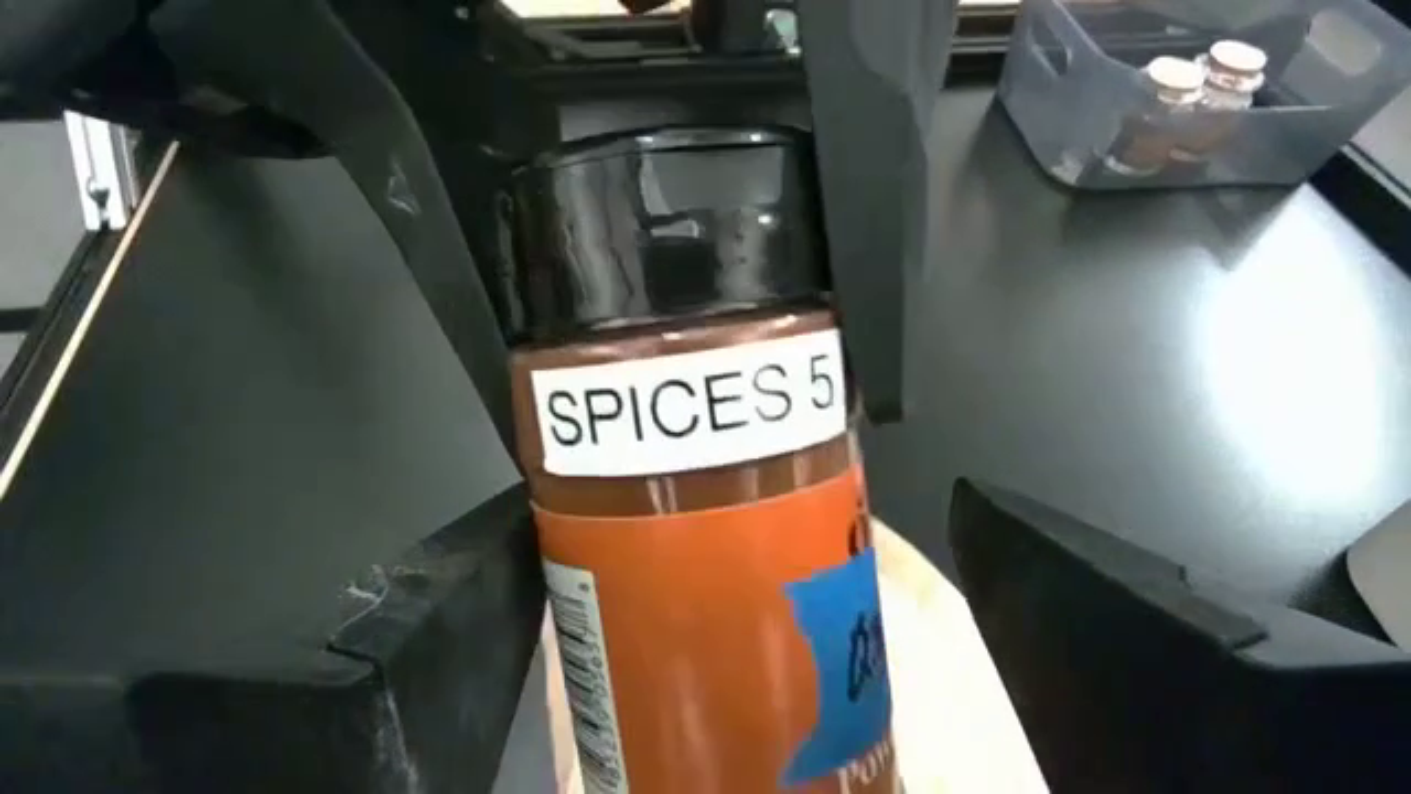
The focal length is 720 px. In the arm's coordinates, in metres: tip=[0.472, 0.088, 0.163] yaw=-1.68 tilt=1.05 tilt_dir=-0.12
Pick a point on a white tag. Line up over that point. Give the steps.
White tag: pixel (684, 411)
Where the gripper would land: (770, 511)
Error right in the picture ≈ -0.012 m
Error up in the picture ≈ -0.008 m, ignoring height (the point only appears above the landing spot because of the viewpoint)
Picture right, in the arm's axes = (cos(yaw), sin(yaw)) = (cos(-1.68), sin(-1.68)) = (-0.109, -0.994)
Picture up, in the arm's axes = (-sin(yaw), cos(yaw)) = (0.994, -0.109)
Move = error right · picture right + error up · picture up = -0.012 · (-0.109, -0.994) + (-0.008) · (0.994, -0.109) = (-0.007, 0.013) m
Target = tip + move = (0.472, 0.088) + (-0.007, 0.013) = (0.465, 0.101) m
Distance to move = √((-0.007)² + 0.013²) = 0.015 m
Lined up before moving (within 0.02 m)? 0.015 < 0.02, so yes
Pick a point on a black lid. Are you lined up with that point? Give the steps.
Black lid: pixel (664, 230)
Where the gripper would land: (770, 511)
Error right in the picture ≈ -0.015 m
Error up in the picture ≈ 0.006 m
Picture right, in the arm's axes = (cos(yaw), sin(yaw)) = (cos(-1.68), sin(-1.68)) = (-0.109, -0.994)
Picture up, in the arm's axes = (-sin(yaw), cos(yaw)) = (0.994, -0.109)
Move = error right · picture right + error up · picture up = -0.015 · (-0.109, -0.994) + 0.006 · (0.994, -0.109) = (0.008, 0.014) m
Target = tip + move = (0.472, 0.088) + (0.008, 0.014) = (0.480, 0.102) m
Distance to move = √(0.008² + 0.014²) = 0.016 m
Lined up (within 0.02 m)? 0.016 < 0.02, so yes
